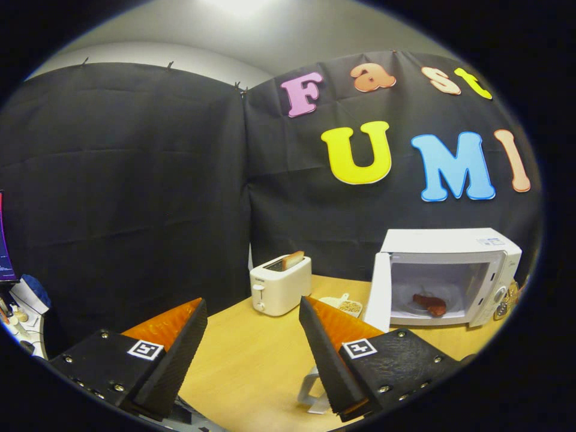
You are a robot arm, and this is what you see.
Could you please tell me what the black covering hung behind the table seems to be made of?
Fabric, like a curtain
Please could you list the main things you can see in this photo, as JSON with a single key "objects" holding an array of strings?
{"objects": ["toaster", "bread", "microwave", "reddish-brown item", "white dish", "table", "black curtain", "colourful letters", "gripper fingers", "square printed markers"]}
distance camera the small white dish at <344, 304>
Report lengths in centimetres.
52.6 cm
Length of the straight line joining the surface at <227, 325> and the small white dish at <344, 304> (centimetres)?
34.9 cm
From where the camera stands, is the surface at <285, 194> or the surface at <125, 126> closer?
the surface at <125, 126>
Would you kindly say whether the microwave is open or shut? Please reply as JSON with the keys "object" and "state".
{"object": "microwave", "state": "open"}
